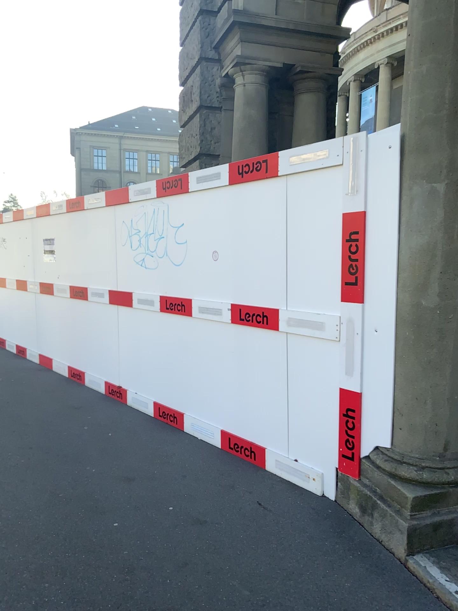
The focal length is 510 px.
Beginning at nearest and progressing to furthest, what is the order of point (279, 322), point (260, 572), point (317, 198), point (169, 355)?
1. point (260, 572)
2. point (317, 198)
3. point (279, 322)
4. point (169, 355)

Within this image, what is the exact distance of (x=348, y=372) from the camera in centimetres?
289

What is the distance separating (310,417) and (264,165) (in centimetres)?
165

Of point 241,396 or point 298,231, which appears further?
point 241,396

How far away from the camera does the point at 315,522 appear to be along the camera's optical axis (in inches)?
111

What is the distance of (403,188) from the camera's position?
259 cm

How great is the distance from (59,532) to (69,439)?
1.37 m

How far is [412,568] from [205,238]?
8.29 feet

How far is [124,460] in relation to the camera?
12.0 feet

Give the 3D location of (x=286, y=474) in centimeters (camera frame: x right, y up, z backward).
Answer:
(39, -117, -337)

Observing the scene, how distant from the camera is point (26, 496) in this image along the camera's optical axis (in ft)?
10.2

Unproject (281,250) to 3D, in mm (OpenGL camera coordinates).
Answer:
(344, 310, -3268)

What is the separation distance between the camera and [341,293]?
2.88 meters

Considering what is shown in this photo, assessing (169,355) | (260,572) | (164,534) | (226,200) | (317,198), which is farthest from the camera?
(169,355)

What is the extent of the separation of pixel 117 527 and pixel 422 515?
62.7 inches

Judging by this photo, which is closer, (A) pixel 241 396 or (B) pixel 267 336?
(B) pixel 267 336

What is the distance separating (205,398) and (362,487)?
1593mm

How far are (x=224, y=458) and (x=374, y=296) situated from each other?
1.75 m

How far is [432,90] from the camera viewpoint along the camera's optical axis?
96.2 inches

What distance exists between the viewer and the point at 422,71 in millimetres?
2488

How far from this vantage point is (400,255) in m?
2.61

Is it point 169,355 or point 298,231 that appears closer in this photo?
point 298,231

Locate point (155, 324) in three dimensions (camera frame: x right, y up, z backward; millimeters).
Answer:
(-661, -234, -4594)
